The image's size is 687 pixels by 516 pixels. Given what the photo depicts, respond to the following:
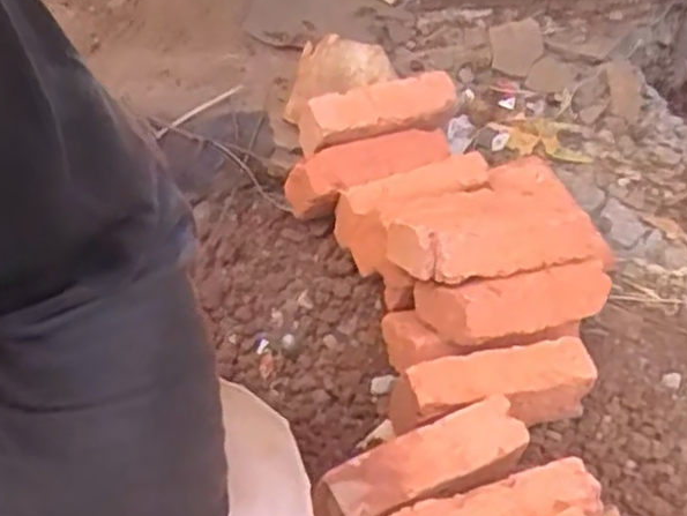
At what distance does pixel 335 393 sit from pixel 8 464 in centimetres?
45.3

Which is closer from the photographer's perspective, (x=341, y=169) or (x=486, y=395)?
(x=486, y=395)

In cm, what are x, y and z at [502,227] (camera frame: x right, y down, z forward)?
(12.5, -2.4, 64.4)

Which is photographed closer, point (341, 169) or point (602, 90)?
point (341, 169)

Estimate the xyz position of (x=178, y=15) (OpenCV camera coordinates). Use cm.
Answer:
(-19.0, -27.9, 94.8)

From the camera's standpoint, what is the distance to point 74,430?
0.287m

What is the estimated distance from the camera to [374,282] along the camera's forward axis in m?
0.787

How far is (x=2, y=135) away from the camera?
265mm

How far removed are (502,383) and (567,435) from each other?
0.395 ft

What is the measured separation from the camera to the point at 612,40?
3.174ft

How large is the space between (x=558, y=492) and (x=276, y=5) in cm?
63.0

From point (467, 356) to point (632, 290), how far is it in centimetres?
25.6

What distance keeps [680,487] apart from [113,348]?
0.549m

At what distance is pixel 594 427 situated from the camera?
72.0 centimetres

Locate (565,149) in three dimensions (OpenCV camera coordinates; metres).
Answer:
(0.253, -0.124, 0.932)

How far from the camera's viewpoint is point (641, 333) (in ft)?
2.584

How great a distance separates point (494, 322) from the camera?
2.126ft

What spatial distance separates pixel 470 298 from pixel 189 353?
1.189ft

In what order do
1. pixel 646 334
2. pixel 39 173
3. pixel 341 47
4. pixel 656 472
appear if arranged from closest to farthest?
pixel 39 173
pixel 656 472
pixel 646 334
pixel 341 47

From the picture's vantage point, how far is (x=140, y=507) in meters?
0.287

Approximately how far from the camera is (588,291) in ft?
2.264

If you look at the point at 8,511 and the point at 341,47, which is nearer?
the point at 8,511

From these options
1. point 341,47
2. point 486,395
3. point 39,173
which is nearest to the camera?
point 39,173
